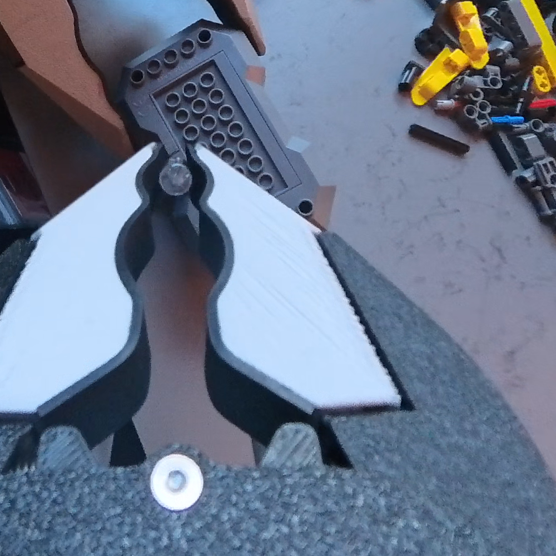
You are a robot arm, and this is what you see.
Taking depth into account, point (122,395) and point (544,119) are 26.9 centimeters apart.
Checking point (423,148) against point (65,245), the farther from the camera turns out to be point (423,148).
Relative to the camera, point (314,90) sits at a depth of 22.8 centimeters.
